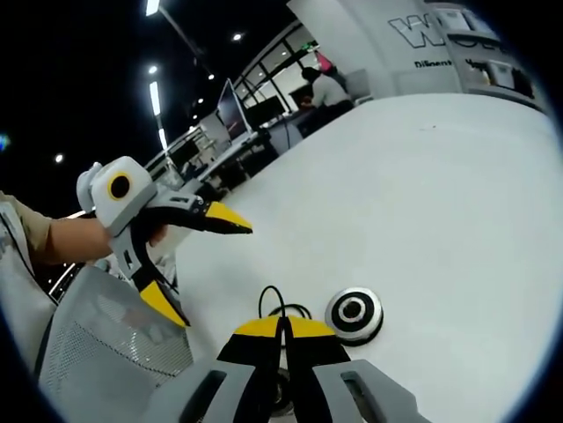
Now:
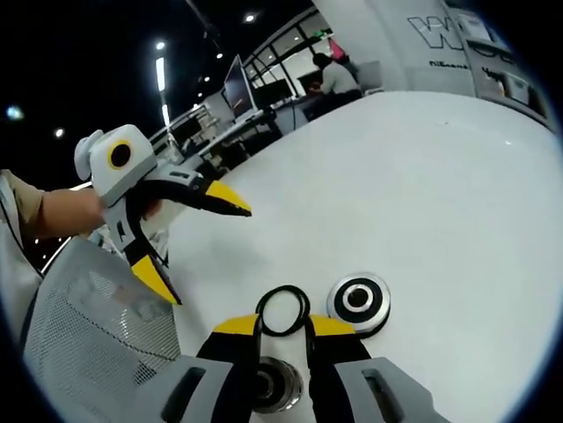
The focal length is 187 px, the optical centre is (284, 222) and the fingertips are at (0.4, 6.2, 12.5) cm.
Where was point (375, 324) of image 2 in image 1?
[369, 333]
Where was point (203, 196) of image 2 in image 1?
[204, 218]
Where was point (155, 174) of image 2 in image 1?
[156, 201]
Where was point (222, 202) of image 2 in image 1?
[223, 222]
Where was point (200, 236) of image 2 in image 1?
[205, 258]
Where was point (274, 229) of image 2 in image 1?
[275, 248]
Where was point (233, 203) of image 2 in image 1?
[234, 222]
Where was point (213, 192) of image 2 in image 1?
[213, 213]
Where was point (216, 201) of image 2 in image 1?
[217, 221]
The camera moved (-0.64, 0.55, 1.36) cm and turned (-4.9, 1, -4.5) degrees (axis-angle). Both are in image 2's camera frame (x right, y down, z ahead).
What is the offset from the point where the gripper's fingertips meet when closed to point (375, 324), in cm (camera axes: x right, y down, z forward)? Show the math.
In image 1: (369, 333)
Lens distortion: too large to triangulate
Depth by eye ~ 9.1 cm
Right of the camera ~ 5.6 cm
Down from the camera ~ 6.2 cm
From the fingertips = (right, down, depth) - fingertips = (5.6, 6.2, 9.1) - (0.4, 6.2, 12.5) = (5.2, 0.0, -3.4) cm
If I closed now, would that point be between the fingertips? no
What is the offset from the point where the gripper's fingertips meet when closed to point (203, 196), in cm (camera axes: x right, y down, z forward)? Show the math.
In image 1: (204, 218)
Lens distortion: small
Corrected for the turn = (204, 218) rotated by (4.9, -1, 4.5) degrees = (201, 195)
Disparity in x = 201 - 203 = -2 px, too small to triangulate
Depth by eye ~ 16.5 cm
Right of the camera ~ -7.6 cm
Down from the camera ~ -2.5 cm
From the fingertips = (right, down, depth) - fingertips = (-7.6, -2.5, 16.5) - (0.4, 6.2, 12.5) = (-8.0, -8.7, 4.0) cm
If I closed now, would that point be between the fingertips? no
